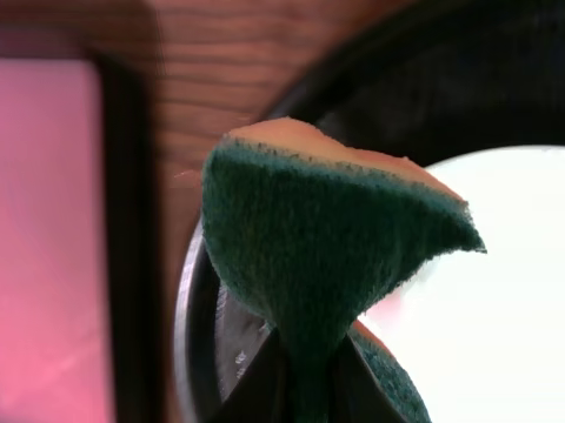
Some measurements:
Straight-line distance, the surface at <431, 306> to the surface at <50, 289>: 0.219 meters.
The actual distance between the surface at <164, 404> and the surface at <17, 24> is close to 0.227 meters.
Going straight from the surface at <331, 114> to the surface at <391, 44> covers 0.037 meters.
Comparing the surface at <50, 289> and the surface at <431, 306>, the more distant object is the surface at <50, 289>.
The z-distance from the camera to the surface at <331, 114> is 0.168 meters.
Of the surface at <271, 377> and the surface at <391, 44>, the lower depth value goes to the surface at <271, 377>.
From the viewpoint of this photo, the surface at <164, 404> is 0.232 meters away.
